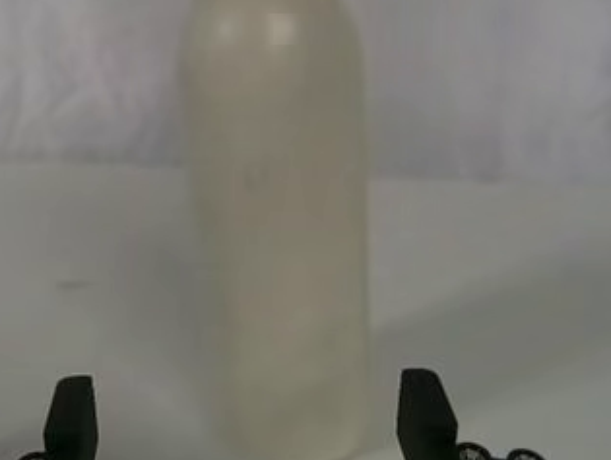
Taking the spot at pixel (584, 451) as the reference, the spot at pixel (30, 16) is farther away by 0.280 m.
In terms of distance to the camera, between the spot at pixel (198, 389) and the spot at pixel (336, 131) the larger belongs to the spot at pixel (198, 389).
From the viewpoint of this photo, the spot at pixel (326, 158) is 0.251 m away.
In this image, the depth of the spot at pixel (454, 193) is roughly 0.530 m.
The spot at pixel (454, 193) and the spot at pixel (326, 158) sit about 0.294 m from each other.
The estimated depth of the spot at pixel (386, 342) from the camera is 0.391 m.
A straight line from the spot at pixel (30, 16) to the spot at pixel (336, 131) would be 0.456 m long.
